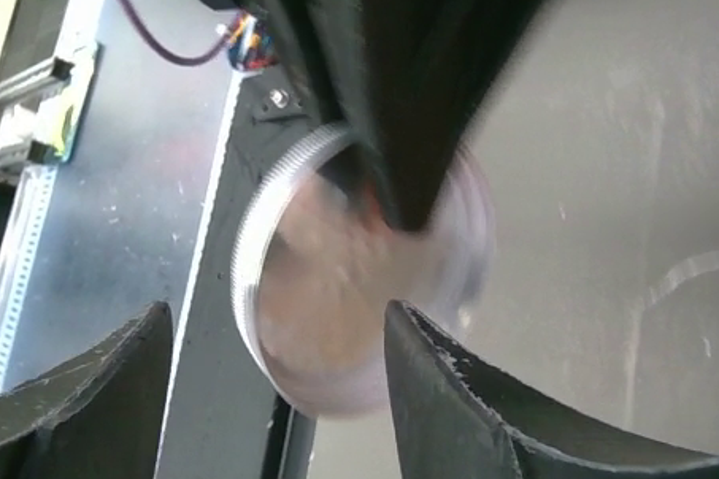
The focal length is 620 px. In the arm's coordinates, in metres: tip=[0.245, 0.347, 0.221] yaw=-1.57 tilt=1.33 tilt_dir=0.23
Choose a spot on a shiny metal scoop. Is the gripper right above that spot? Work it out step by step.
Shiny metal scoop: pixel (319, 265)
Going straight down, the gripper lands at: (339, 331)
Offset right in the picture ≈ 0.002 m
Offset up in the picture ≈ 0.015 m
Picture right, in the arm's axes = (cos(yaw), sin(yaw)) = (cos(-1.57), sin(-1.57)) = (0.001, -1.000)
Picture up, in the arm's axes = (-sin(yaw), cos(yaw)) = (1.000, 0.001)
Move = offset right × picture right + offset up × picture up = 0.002 × (0.001, -1.000) + 0.015 × (1.000, 0.001) = (0.015, -0.002) m
Target = tip + move = (0.245, 0.347) + (0.015, -0.002) = (0.260, 0.345) m
Length of the move = √(0.015² + (-0.002)²) = 0.015 m
Lined up (within 0.02 m)? 0.015 < 0.02, so yes
